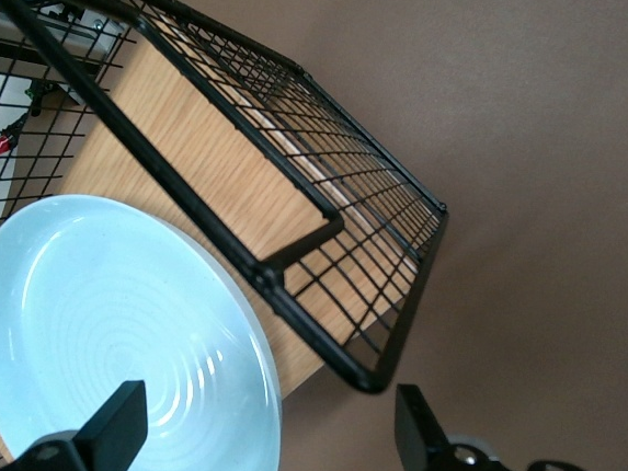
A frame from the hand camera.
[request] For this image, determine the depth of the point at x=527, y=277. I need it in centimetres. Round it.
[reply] 29 centimetres
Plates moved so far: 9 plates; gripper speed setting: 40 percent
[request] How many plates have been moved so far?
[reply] 9 plates
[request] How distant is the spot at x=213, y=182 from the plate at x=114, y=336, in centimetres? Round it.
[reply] 10 centimetres
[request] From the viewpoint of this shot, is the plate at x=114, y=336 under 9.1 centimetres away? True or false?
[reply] False
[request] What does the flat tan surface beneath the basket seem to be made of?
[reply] Wood or wood-look laminate
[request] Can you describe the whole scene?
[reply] A black wire basket stands on a light wood-grain surface, next to a shiny pale blue round dish. A plain brownish area fills the right side of the view. Two black gripper fingers reach in from the bottom edge.
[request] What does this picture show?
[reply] A pale blue round dish and a black wire basket sit on a light wood-look surface, with black gripper fingers at the bottom edge.
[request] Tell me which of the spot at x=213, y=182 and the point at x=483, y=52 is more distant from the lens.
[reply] The point at x=483, y=52
